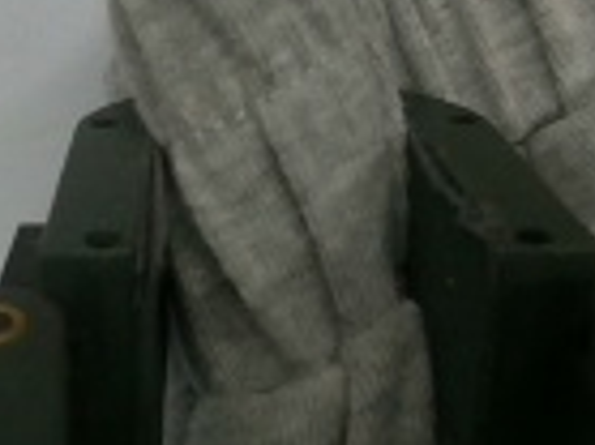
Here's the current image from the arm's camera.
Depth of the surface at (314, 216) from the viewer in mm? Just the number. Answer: 83
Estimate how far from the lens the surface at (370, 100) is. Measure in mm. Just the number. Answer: 86
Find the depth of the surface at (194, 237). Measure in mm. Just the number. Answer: 85
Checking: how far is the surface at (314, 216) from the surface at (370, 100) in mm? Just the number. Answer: 12
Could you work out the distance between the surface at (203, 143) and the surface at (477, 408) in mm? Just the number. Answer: 31
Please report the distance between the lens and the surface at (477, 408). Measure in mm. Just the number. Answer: 78
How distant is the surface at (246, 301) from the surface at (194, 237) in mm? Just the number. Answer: 7
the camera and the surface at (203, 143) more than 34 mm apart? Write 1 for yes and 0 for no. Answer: 1
